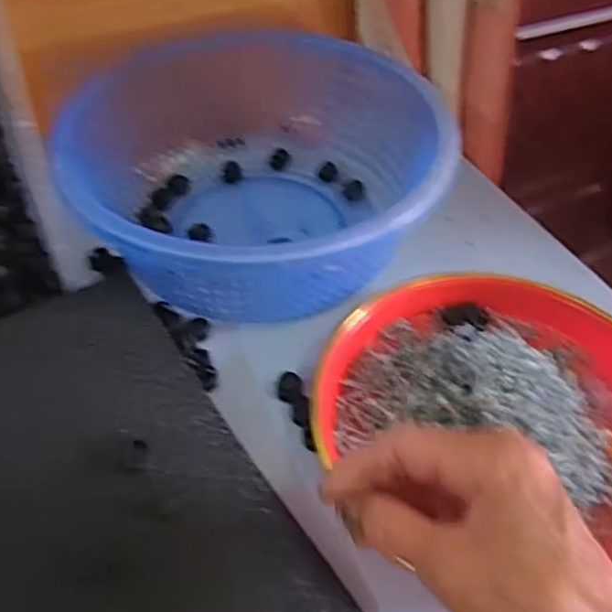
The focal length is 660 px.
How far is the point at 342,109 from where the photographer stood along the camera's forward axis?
23.01 inches

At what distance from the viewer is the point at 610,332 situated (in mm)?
433

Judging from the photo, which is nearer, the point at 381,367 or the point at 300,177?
the point at 381,367

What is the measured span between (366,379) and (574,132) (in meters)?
0.95

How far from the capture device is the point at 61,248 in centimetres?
40.3

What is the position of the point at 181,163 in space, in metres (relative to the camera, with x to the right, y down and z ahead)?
(-0.112, -0.129, 0.588)

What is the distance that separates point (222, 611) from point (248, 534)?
0.123 ft

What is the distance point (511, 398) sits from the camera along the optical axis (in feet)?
1.27

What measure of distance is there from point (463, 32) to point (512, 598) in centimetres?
47.6

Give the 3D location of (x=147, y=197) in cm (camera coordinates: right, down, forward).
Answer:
(-13.3, -9.1, 54.7)

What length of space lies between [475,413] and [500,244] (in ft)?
0.64

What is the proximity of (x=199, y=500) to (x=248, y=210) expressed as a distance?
0.897 feet

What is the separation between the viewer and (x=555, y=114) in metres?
1.15

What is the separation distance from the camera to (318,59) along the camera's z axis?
0.58 metres

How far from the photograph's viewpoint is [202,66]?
0.57 m

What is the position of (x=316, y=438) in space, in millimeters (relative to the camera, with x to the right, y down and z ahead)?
(6, 76, 384)

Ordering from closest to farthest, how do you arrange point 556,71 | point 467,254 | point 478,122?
point 467,254 < point 478,122 < point 556,71

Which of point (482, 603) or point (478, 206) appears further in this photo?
point (478, 206)

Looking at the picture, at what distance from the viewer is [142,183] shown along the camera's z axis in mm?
548

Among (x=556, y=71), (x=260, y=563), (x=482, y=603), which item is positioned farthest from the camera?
(x=556, y=71)

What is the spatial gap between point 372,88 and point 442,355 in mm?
253

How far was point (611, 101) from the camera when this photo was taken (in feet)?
3.89
